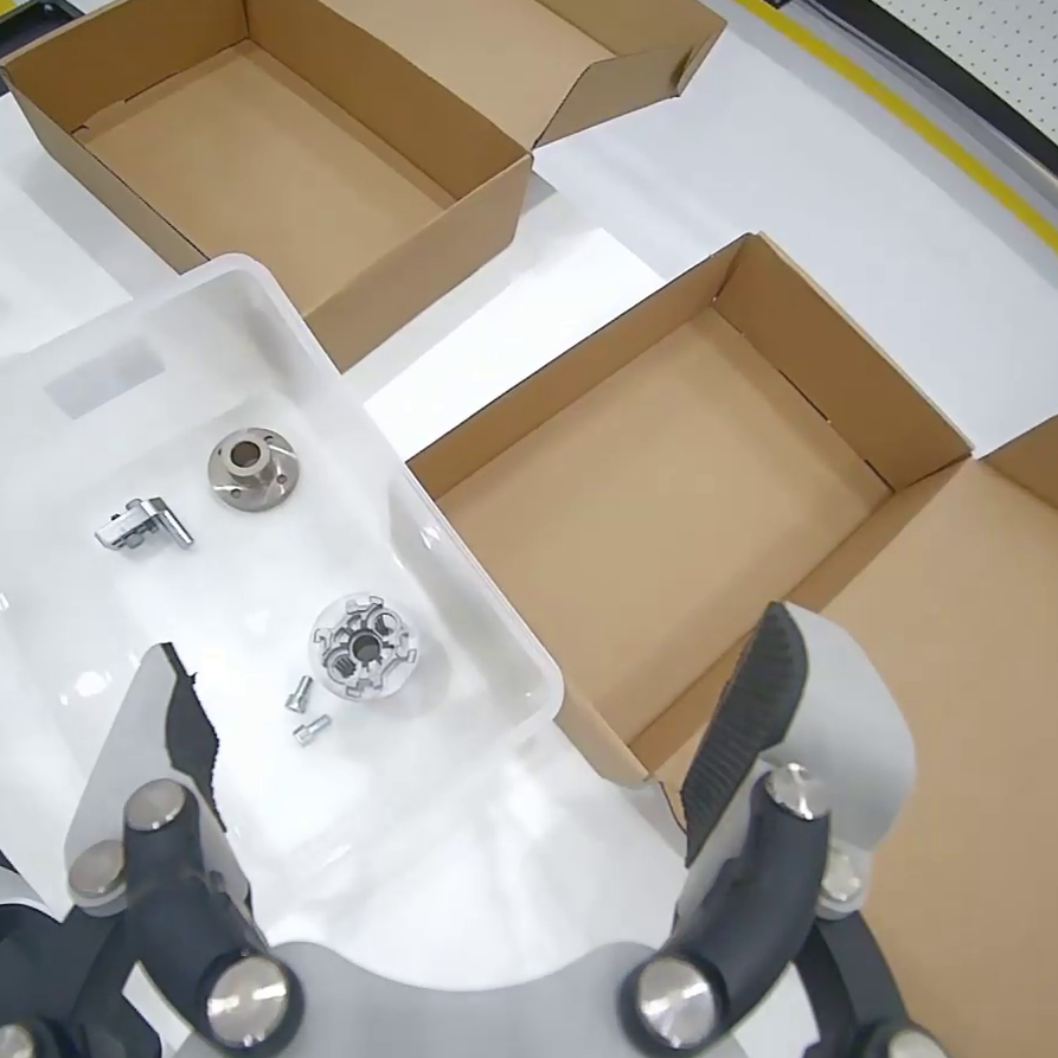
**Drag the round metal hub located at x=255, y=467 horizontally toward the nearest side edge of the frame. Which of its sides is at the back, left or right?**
Right.

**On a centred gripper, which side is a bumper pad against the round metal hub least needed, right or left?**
Right.

